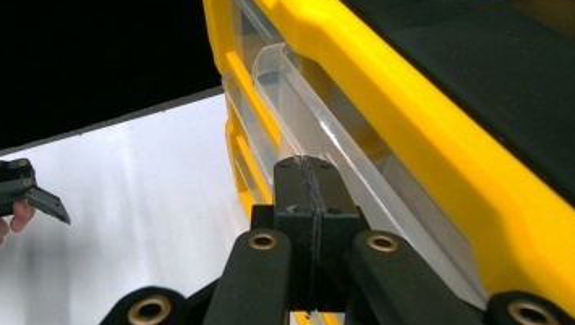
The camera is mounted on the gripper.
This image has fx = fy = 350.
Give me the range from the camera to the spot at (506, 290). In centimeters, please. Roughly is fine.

6 centimeters

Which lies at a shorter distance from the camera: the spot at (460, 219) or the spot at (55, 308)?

the spot at (460, 219)

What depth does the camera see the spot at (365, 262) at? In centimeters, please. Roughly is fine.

7 centimeters

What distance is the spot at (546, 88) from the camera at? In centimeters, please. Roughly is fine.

9 centimeters

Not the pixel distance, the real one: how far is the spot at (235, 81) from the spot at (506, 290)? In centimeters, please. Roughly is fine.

23 centimeters

